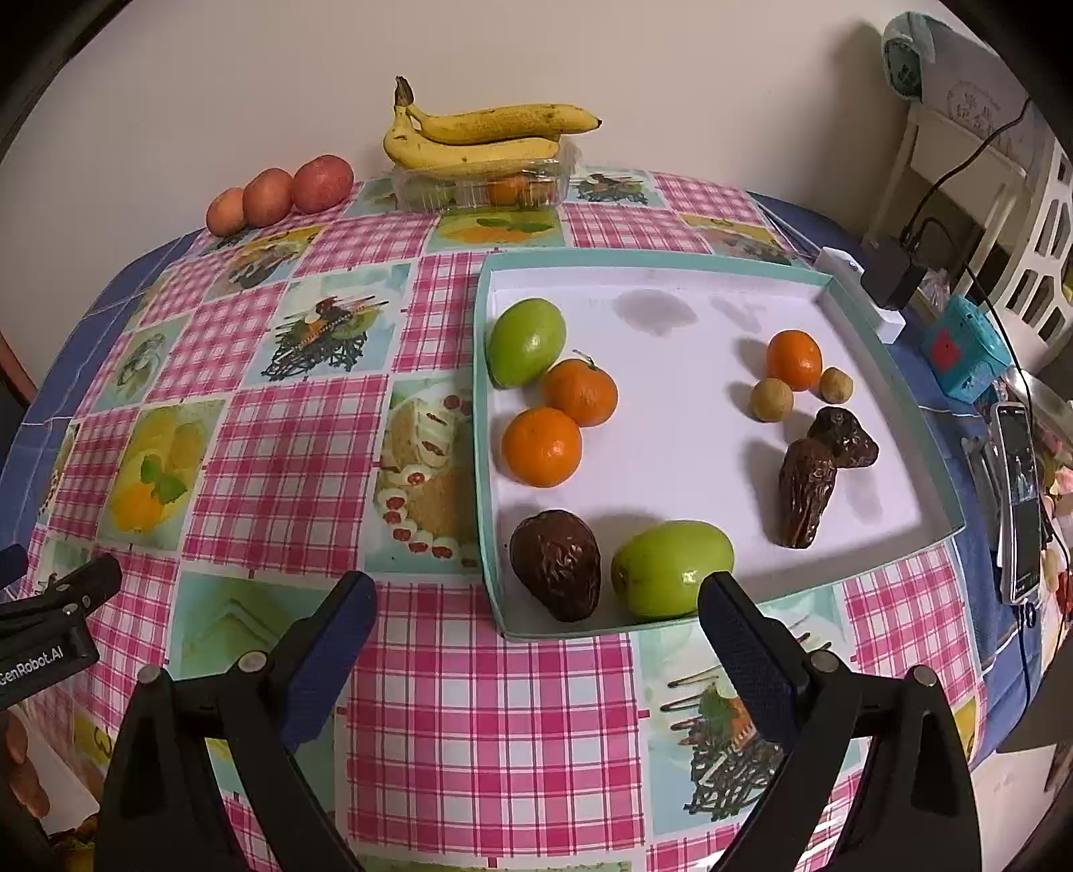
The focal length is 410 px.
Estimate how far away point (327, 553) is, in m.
0.18
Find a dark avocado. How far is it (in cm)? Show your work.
Position in the image: (555, 563)
Edges: (524, 519), (597, 604)
Size in pixels = √((597 − 524)² + (604 − 519)²) = 112 px
True size ≈ 4.4 cm
Depth = focal length × true size ÷ size in pixels = 410 × 4.4 ÷ 112 = 16.1 cm
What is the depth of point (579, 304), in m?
0.26
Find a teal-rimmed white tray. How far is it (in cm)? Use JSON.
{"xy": [483, 429], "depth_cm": 18.8}
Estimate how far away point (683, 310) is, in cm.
25.9
